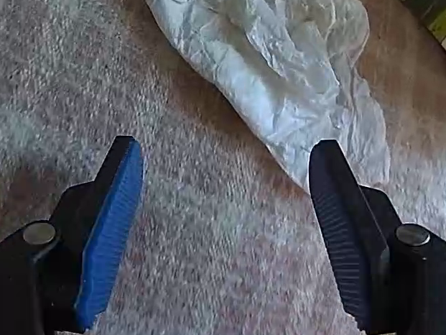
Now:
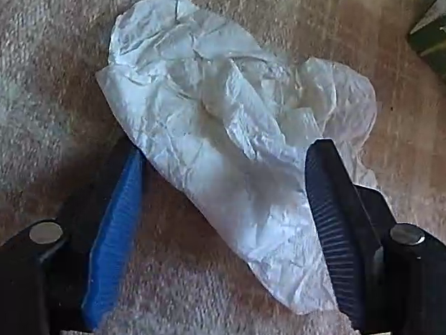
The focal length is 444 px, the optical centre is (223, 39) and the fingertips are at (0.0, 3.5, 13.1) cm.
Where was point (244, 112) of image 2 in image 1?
[261, 23]
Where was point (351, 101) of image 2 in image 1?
[348, 18]
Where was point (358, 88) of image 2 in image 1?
[352, 7]
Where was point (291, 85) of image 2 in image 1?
[298, 4]
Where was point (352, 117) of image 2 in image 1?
[349, 31]
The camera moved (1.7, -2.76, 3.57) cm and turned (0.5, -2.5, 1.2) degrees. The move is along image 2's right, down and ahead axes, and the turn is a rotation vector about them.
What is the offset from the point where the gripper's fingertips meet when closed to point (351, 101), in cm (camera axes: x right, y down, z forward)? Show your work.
Same point in image 1: (348, 18)
Lens distortion: small
With the camera's turn undone = (348, 18) rotated by (-0.5, 2.5, -1.2) degrees = (369, 19)
Disparity in y = 19 - 101 = -82 px
Pixels from centre = 19 - 39 = -20 px
Depth = (focal length * move down - pixels from centre * move ahead) / disparity = (444 * (-2.76) - (-20) * 3.57) / (-82) = (-1225.44 - (-71.4)) / (-82) = -1154.04 / (-82) = 14.1 cm
Right of the camera ~ 4.2 cm
Down from the camera ~ 2.1 cm
Offset = (right, down, depth) - fingertips = (4.2, 2.1, 14.1) - (0.0, 3.5, 13.1) = (4.2, -1.4, 1.0) cm
Would the fingertips close on that exact spot? maybe
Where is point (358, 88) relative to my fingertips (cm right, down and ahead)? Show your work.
Same point in image 1: (352, 7)
Lens distortion: small
With the camera's turn undone = (352, 7) rotated by (-0.5, 2.5, -1.2) degrees = (373, 8)
Disparity in y = 8 - 88 = -80 px
Pixels from centre = 8 - 39 = -31 px
Depth = (focal length * move down - pixels from centre * move ahead) / disparity = (444 * (-2.76) - (-31) * 3.57) / (-80) = (-1225.44 - (-110.67)) / (-80) = -1114.77 / (-80) = 13.9 cm
Right of the camera ~ 4.4 cm
Down from the camera ~ 1.6 cm
Offset = (right, down, depth) - fingertips = (4.4, 1.6, 13.9) - (0.0, 3.5, 13.1) = (4.4, -1.9, 0.8) cm
Would the fingertips close on that exact spot? maybe
